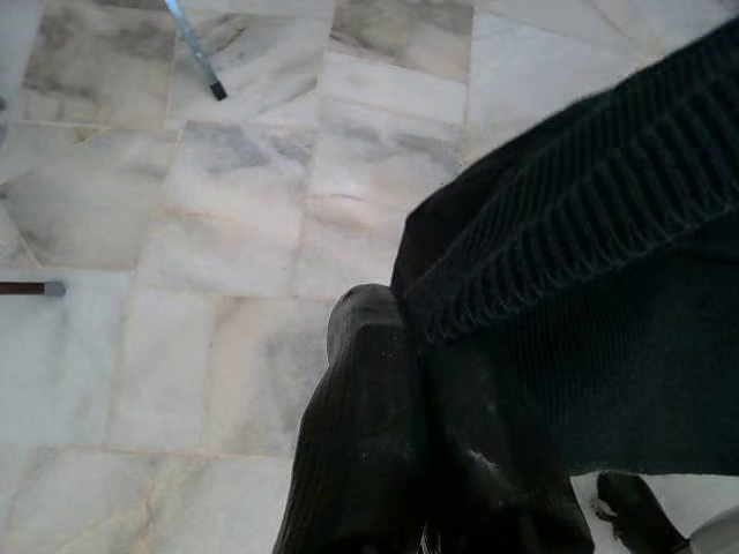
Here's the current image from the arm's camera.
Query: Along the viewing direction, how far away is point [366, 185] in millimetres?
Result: Approx. 806 millimeters.
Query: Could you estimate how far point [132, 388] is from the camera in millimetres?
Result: Approx. 665 millimeters.
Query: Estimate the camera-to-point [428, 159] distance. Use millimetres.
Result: Approx. 829 millimeters.
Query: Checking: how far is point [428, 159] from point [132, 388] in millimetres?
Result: Approx. 602 millimeters.
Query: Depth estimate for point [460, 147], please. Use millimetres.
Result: Approx. 839 millimeters.
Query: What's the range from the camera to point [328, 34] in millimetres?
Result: Approx. 925 millimeters.
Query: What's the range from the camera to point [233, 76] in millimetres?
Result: Approx. 881 millimeters.
